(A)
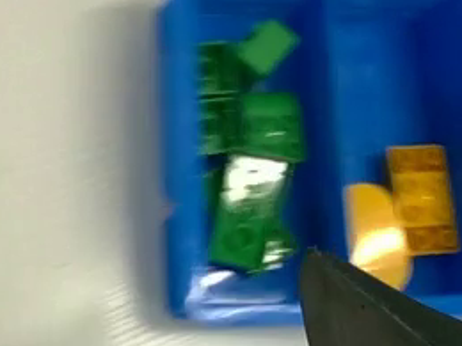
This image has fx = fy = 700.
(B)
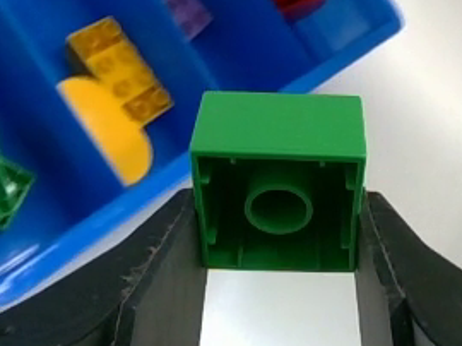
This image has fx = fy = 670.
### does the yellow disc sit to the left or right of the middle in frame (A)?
Right

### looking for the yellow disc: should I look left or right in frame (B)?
Left

